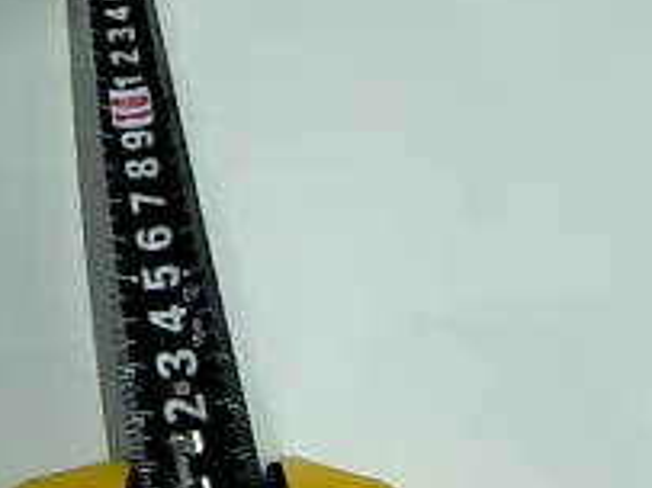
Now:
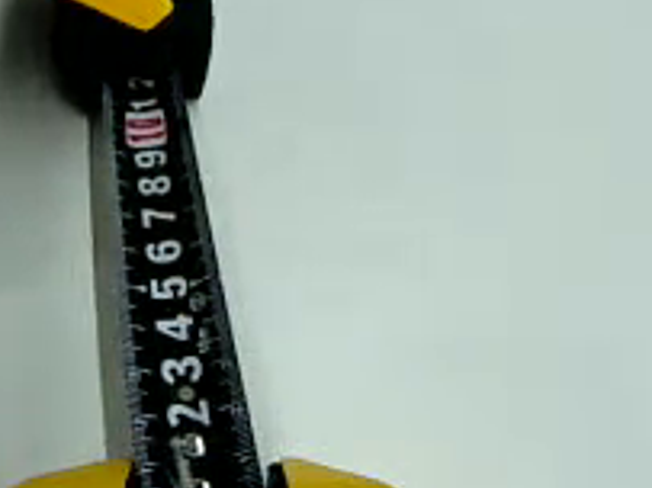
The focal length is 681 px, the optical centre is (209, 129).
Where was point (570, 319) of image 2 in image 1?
[458, 72]
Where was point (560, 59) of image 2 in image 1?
out of view
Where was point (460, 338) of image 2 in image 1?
[364, 80]
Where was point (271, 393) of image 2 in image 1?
[211, 113]
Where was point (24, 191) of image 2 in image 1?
out of view
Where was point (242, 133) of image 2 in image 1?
out of view
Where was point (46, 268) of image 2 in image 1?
[34, 44]
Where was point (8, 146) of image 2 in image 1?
out of view
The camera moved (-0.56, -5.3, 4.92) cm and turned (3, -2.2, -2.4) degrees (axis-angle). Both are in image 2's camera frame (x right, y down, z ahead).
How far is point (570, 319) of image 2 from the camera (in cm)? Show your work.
Same point in image 1: (458, 72)
Lens distortion: too large to triangulate
Depth by eye ≈ 15.3 cm
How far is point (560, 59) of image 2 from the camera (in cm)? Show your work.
Same point in image 1: out of view, so can't triangulate
Depth by eye ≈ 22.3 cm
